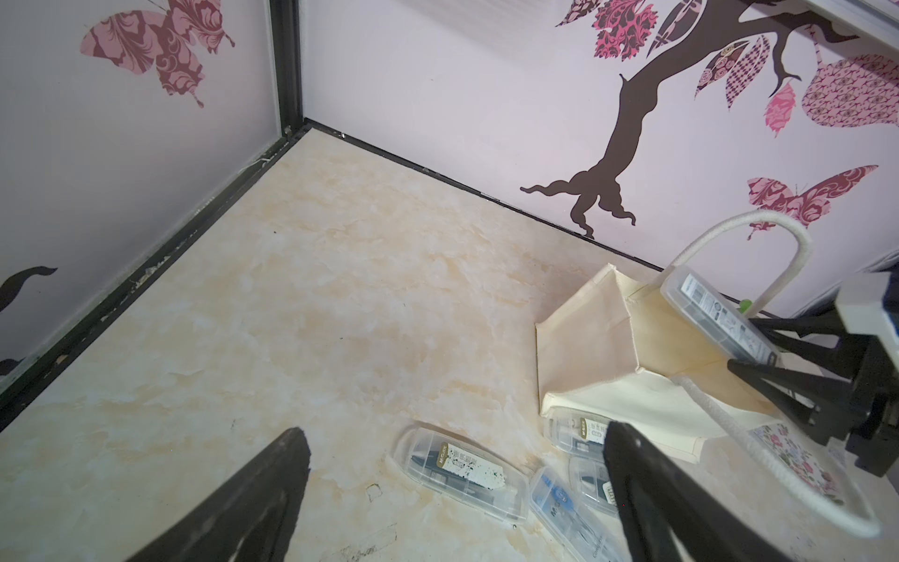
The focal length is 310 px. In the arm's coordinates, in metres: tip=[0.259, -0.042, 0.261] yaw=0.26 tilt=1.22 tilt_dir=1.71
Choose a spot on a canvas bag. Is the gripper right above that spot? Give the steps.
Canvas bag: at (616, 340)
Going straight down, the gripper lands at: (366, 528)
Offset right in the picture ~ 0.212 m
Offset up in the picture ~ 0.136 m
Picture right, in the arm's axes = (cos(yaw), sin(yaw)) = (cos(0.26), sin(0.26)) = (0.966, 0.257)
Picture up, in the arm's axes = (-sin(yaw), cos(yaw)) = (-0.257, 0.966)
Move = offset right * picture right + offset up * picture up = 0.212 * (0.966, 0.257) + 0.136 * (-0.257, 0.966) = (0.170, 0.186) m
Target = tip + move = (0.259, -0.042) + (0.170, 0.186) = (0.429, 0.144) m
Distance to move = sqrt(0.170**2 + 0.186**2) = 0.252 m
Lined up (within 0.02 m)? 0.252 >= 0.02, so no
